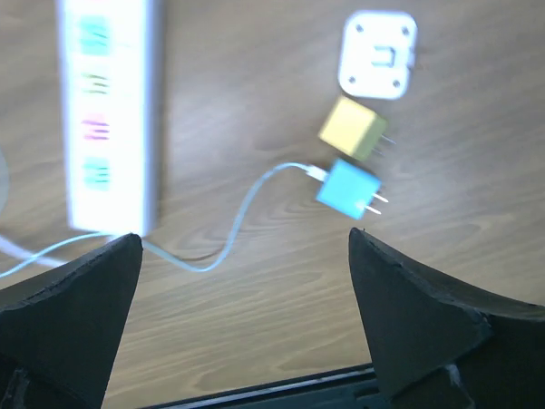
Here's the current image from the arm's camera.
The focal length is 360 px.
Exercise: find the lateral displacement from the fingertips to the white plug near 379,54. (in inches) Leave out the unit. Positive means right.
+4.3

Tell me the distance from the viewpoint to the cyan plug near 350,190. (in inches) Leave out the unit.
12.6

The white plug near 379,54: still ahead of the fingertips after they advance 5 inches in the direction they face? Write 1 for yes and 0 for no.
1

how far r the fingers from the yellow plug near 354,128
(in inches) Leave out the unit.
7.7

